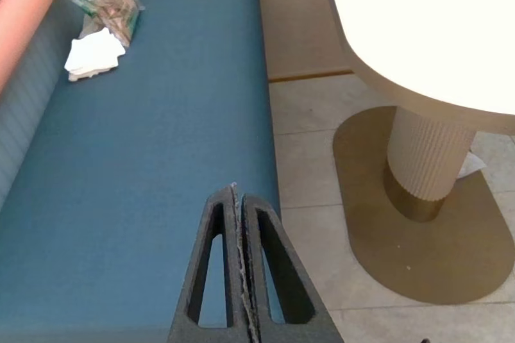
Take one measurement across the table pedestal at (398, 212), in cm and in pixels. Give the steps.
True size: about 39.1 cm
Edges: (348, 230), (485, 182)
Size in pixels = sqrt((485 - 348)^2 + (230 - 182)^2) = 145 px
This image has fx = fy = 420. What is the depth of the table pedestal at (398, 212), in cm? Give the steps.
Distance from the camera = focal length * true size / size in pixels = 420 * 39.1 / 145 = 113.3 cm
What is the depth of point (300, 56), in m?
1.517
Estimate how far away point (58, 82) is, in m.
1.041
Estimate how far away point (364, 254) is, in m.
1.046
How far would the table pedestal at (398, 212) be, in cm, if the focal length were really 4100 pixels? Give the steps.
Distance from the camera = focal length * true size / size in pixels = 4100 * 39.1 / 145 = 1105.6 cm
